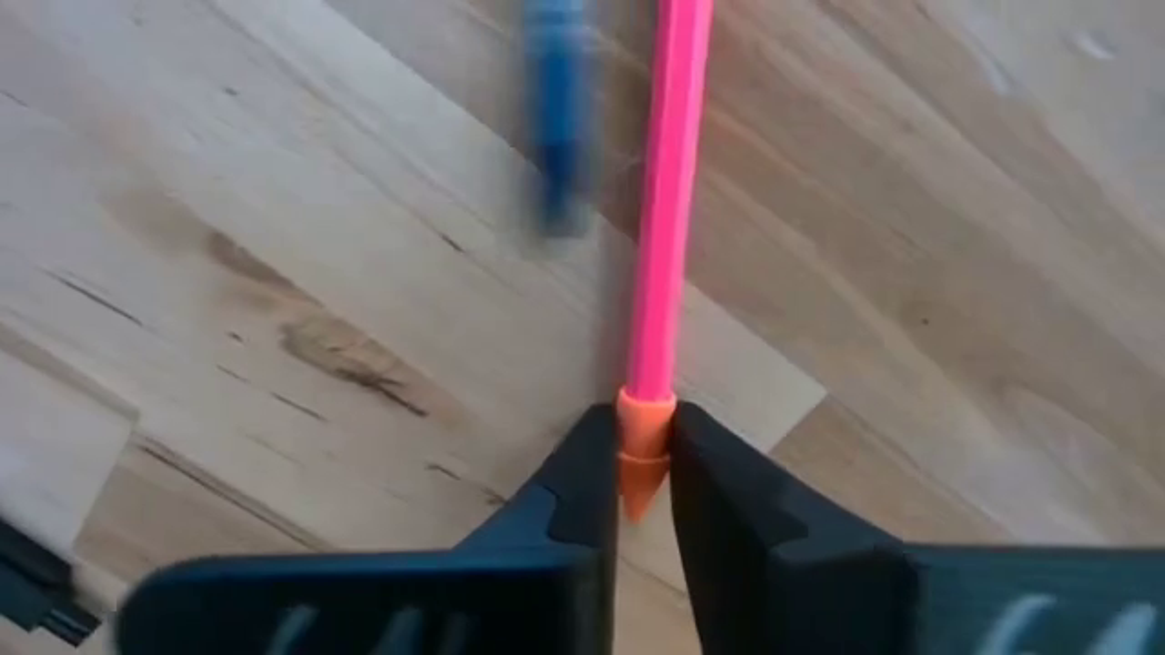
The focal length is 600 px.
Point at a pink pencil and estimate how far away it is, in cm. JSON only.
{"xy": [672, 201], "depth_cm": 9.3}
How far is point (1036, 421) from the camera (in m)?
0.107
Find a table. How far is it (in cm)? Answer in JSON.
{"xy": [273, 273], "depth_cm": 10.6}
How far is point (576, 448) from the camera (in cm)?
8.6
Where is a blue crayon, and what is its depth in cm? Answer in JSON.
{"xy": [554, 110], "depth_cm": 9.4}
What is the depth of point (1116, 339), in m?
0.101
